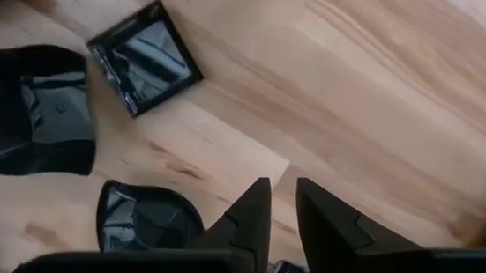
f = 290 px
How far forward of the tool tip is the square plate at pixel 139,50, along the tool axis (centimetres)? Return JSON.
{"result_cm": 11.6}
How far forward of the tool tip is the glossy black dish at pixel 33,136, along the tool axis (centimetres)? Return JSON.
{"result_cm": 10.5}
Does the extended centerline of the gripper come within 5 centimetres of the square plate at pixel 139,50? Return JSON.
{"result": false}
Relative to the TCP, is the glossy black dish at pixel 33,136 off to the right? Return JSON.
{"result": false}
